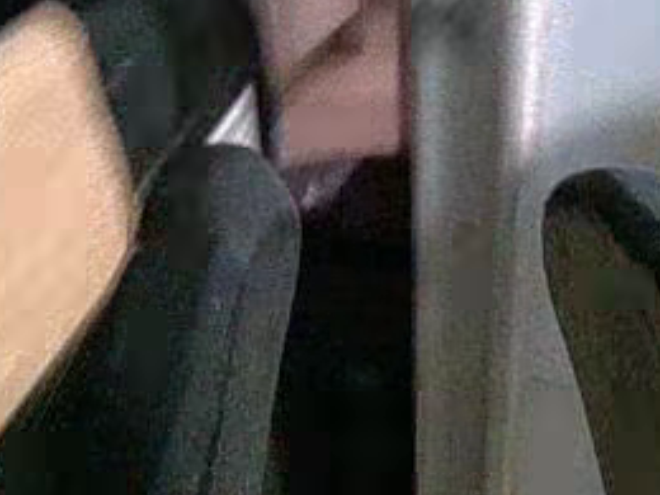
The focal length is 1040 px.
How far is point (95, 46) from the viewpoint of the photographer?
26.3cm

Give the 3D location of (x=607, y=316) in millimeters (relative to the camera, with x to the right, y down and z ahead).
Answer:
(24, 6, 92)

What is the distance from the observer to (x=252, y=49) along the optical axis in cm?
35.3

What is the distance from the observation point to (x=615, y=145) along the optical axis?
1.381ft

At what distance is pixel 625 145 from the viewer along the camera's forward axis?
1.374ft

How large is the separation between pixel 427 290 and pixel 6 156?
293 millimetres

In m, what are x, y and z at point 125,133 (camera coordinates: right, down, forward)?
(-0.055, -0.031, 0.280)

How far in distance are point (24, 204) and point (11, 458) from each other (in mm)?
186

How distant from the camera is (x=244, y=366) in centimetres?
7.4

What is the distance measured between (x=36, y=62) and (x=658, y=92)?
253 mm

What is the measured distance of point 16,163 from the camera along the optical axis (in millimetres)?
240

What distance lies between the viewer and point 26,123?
0.793ft

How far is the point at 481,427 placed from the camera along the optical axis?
1.808 feet

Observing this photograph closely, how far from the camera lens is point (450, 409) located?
21.56 inches

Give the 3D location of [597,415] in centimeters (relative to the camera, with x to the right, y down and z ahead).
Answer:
(2.4, 1.5, 9.7)
